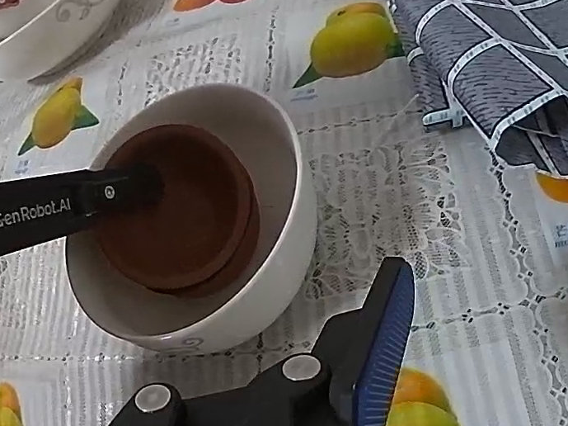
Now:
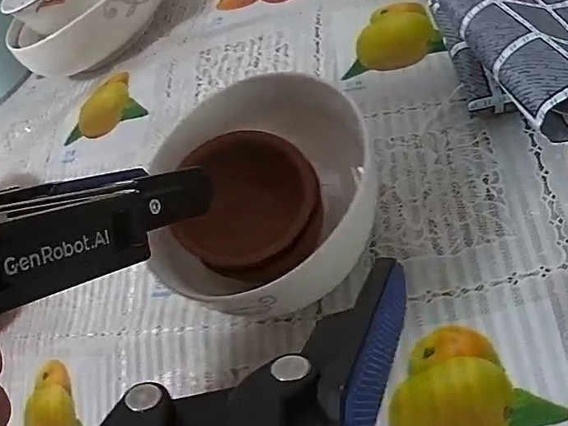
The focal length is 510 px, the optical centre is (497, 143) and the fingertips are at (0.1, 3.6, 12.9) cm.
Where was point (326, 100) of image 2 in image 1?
[262, 112]
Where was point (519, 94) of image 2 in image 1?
[474, 110]
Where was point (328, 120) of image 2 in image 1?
[265, 134]
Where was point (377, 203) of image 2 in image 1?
[320, 227]
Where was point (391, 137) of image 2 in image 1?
[340, 153]
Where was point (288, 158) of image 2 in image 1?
[227, 171]
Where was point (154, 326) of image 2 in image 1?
[97, 353]
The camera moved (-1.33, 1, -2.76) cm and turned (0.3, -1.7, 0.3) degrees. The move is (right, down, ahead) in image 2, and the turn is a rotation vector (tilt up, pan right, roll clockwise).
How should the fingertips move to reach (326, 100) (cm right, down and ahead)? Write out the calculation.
Match in image 1: (262, 112)
Lens distortion: too large to triangulate
Depth by eye: about 23.1 cm
Right of the camera: about -8.1 cm
Down from the camera: about -2.1 cm
From the fingertips = (right, down, depth) - fingertips = (-8.1, -2.1, 23.1) - (0.1, 3.6, 12.9) = (-8.2, -5.7, 10.2) cm
If I closed now, would that point be between the fingertips? no
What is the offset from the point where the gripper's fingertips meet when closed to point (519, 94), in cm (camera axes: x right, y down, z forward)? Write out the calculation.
Match in image 1: (474, 110)
Lens distortion: small
Without the rotation = (474, 110) rotated by (-0.3, 1.7, -0.3) degrees = (489, 113)
Parallax in x = 489 - 519 = -30 px
Pixels from centre = 489 - 497 = -8 px
Depth = (focal length * move right - pixels from centre * move ahead) / parallax = (510 * (-1.33) - (-8) * (-2.76)) / (-30) = (-678.3 - 22.08) / (-30) = -700.38 / (-30) = 23.3 cm
Right of the camera = (x - centre x) * depth / focal length = (519 - 497) * 23.3 / 510 = 1.0 cm
Down from the camera = (y - centre y) * depth / focal length = (94 - 143) * 23.3 / 510 = -2.2 cm
From the fingertips = (right, down, depth) - fingertips = (1.0, -2.2, 23.3) - (0.1, 3.6, 12.9) = (0.9, -5.8, 10.4) cm
If I closed now, would that point be between the fingertips? no
